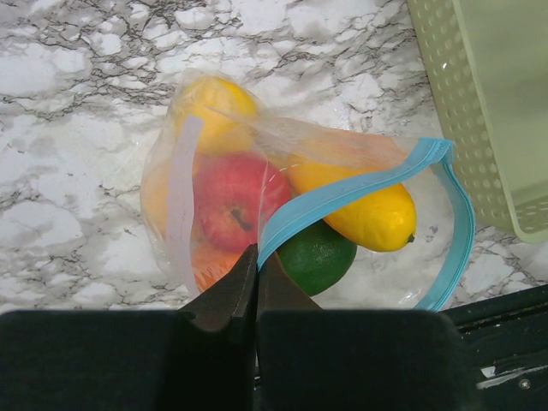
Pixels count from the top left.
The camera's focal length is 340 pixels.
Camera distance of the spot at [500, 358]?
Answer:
I'd estimate 15.1 in.
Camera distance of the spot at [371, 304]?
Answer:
I'd estimate 14.7 in.
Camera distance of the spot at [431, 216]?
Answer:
I'd estimate 14.5 in.
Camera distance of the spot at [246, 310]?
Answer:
I'd estimate 3.1 in.
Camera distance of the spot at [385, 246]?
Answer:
I'd estimate 7.9 in.
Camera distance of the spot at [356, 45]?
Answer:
I'd estimate 13.9 in.
